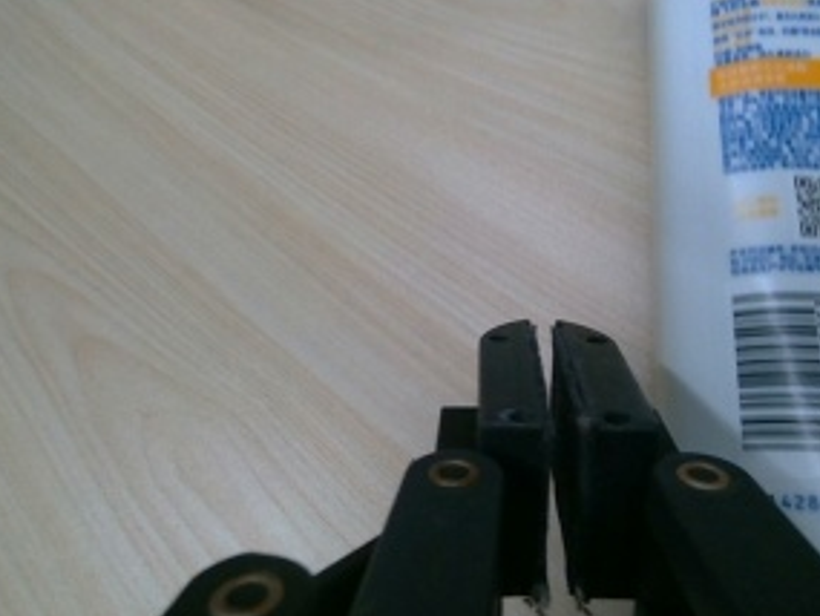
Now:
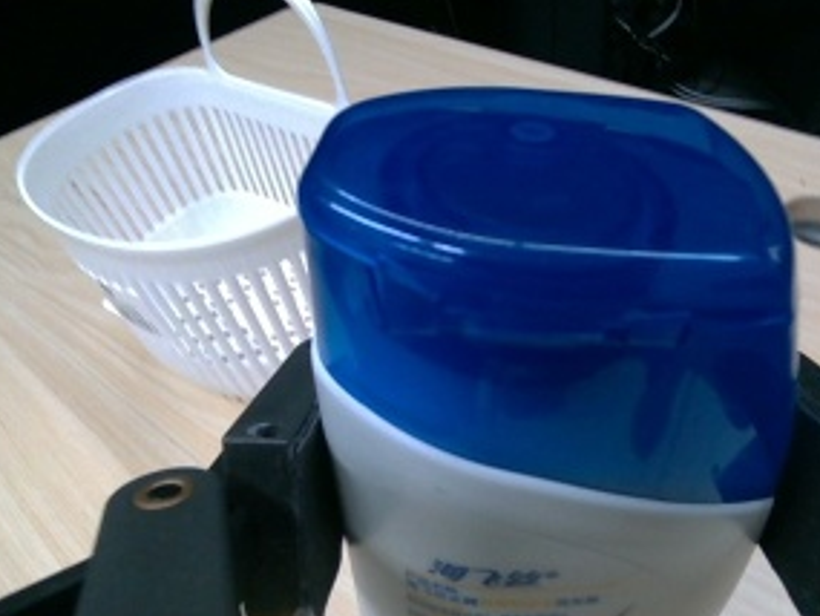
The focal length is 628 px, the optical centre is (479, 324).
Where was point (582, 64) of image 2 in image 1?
out of view
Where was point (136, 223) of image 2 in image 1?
out of view
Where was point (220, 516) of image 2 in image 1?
on the gripper
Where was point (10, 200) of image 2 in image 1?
out of view
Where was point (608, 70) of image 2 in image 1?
out of view
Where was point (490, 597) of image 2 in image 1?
moved
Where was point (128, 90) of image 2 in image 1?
out of view
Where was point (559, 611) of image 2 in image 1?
moved
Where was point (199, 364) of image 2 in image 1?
out of view
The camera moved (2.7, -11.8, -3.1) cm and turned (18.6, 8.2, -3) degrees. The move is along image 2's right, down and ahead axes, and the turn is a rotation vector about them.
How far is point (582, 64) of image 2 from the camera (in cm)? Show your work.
In image 1: out of view, so can't triangulate
Estimated depth ≈ 137.8 cm
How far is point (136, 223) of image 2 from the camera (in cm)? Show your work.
In image 1: out of view, so can't triangulate
Estimated depth ≈ 32.2 cm
